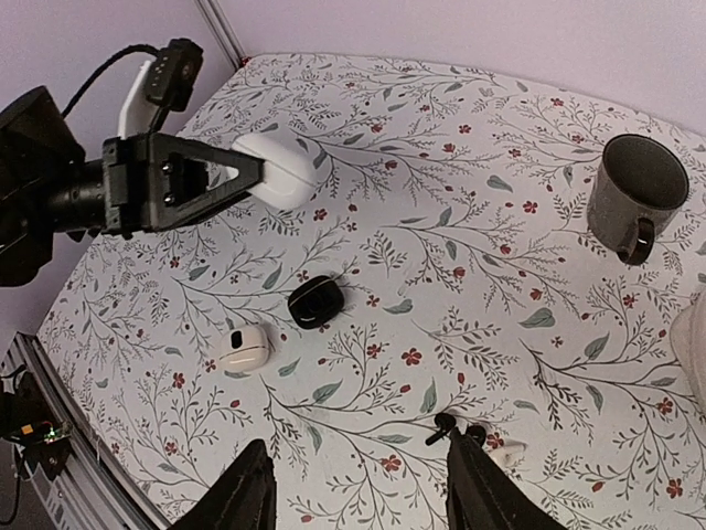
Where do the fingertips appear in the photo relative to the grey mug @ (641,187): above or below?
below
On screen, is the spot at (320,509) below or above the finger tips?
below
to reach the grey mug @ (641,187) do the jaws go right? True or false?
true
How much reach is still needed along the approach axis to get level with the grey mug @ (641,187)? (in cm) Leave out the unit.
23.3
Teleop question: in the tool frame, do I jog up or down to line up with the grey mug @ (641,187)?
up
